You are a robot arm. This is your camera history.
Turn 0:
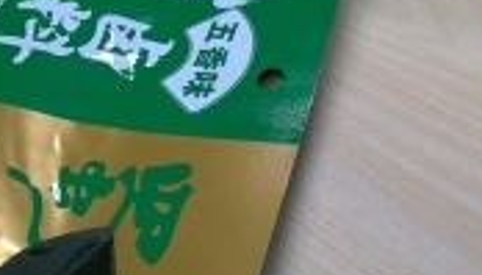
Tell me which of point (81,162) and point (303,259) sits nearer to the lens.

Point (303,259)

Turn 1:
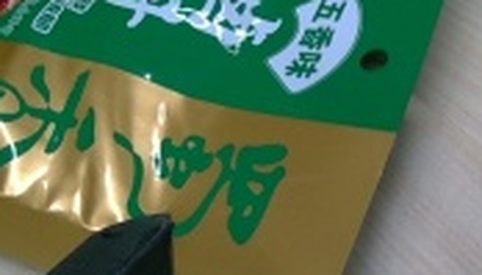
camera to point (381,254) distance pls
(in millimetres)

144mm

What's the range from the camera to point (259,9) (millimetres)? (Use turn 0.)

192mm

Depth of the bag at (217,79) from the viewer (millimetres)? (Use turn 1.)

178mm

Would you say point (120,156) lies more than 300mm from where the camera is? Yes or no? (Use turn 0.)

No

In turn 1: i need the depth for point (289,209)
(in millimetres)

151mm

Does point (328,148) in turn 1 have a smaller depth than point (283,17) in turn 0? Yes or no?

Yes

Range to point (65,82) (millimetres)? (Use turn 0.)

183mm

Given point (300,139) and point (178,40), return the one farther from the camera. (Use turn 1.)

Point (178,40)

